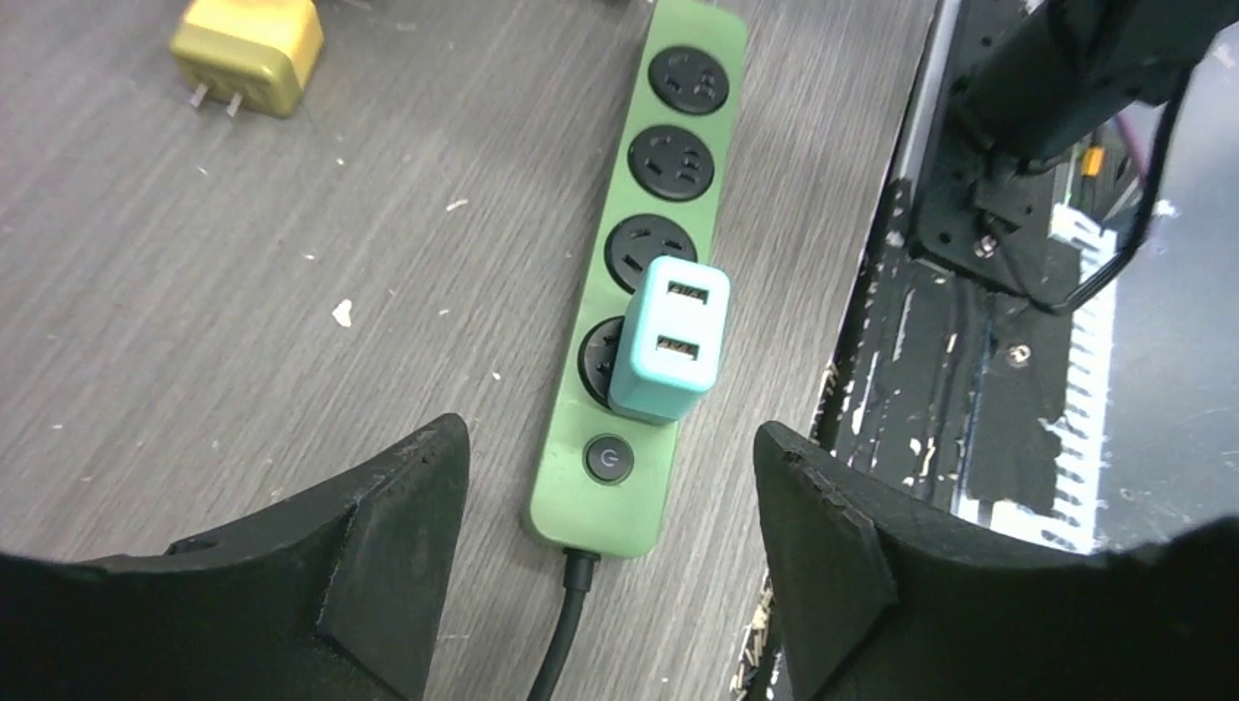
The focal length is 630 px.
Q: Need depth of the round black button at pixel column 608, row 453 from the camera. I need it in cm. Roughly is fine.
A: Maybe 21 centimeters.
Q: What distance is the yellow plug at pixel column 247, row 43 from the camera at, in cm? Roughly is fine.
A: 24 centimeters, roughly.
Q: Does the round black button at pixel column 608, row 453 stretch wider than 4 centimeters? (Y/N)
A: N.
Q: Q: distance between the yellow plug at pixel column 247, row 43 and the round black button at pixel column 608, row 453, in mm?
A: Close to 207 millimeters.
